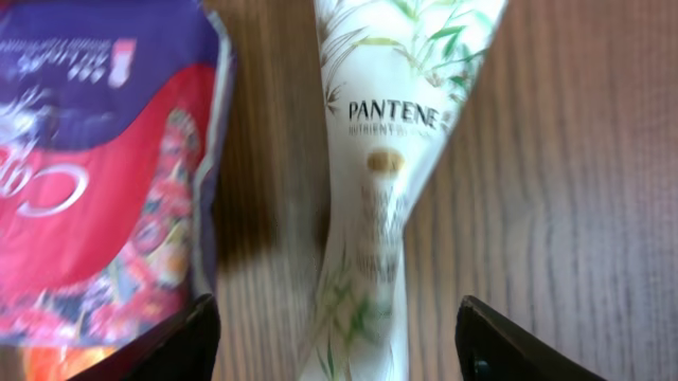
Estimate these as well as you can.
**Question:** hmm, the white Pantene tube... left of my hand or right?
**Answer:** right

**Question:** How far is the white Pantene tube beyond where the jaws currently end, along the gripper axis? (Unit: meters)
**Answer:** 0.075 meters

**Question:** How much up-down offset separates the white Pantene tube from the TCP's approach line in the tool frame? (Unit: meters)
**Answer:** up: 0.066 meters

